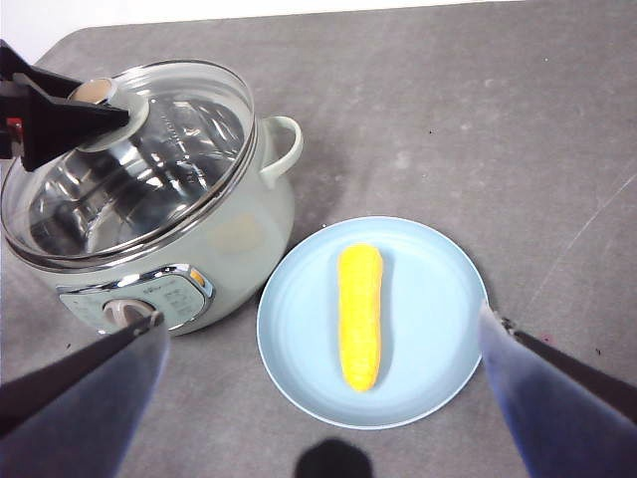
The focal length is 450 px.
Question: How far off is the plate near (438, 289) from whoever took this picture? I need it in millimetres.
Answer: approximately 409 mm

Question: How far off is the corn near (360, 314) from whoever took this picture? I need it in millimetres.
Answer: approximately 371 mm

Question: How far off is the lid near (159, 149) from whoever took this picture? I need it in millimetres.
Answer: approximately 493 mm

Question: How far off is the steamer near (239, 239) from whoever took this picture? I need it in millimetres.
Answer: approximately 380 mm

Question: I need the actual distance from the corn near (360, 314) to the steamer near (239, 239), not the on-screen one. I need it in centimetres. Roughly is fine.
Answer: approximately 12 cm

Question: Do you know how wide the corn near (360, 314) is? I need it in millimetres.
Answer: approximately 35 mm

